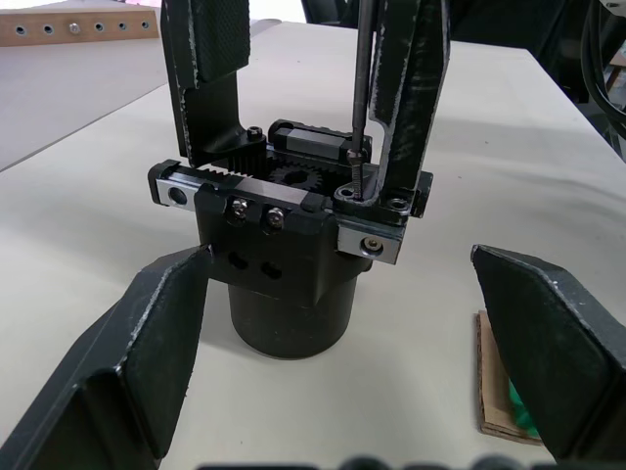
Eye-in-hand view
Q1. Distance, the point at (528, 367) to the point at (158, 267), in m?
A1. 0.076 m

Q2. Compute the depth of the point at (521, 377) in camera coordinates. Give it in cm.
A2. 7.9 cm

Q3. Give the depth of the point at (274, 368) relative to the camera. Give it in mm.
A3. 138 mm

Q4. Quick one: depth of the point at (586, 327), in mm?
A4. 62 mm

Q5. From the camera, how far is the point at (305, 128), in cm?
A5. 13.5 cm

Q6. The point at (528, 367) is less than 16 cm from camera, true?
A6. Yes

